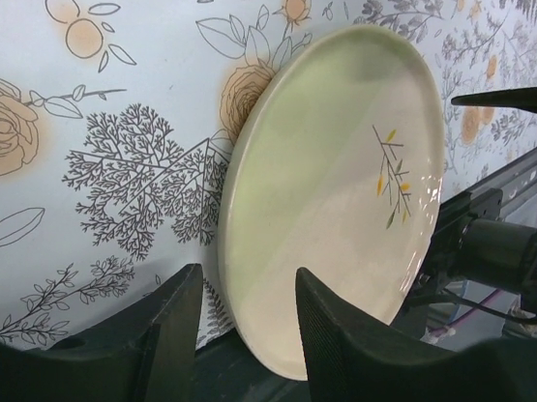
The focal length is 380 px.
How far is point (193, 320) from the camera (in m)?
0.127
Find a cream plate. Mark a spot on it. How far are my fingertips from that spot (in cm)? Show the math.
Where the fingertips would meet: pixel (246, 275), depth ~ 14.9 cm
Cream plate: pixel (331, 191), depth ~ 22.4 cm
Ahead = object depth - fingertip depth = 22.4 - 14.9 = 7.5 cm
Right of the fingertips ~ 4.9 cm
Down from the fingertips ~ -4.0 cm
Distance = sqrt(ahead**2 + right**2 + down**2) = sqrt(7.5**2 + 4.9**2 + (-4.0)**2) = 9.8 cm
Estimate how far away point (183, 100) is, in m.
0.152
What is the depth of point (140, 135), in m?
0.144
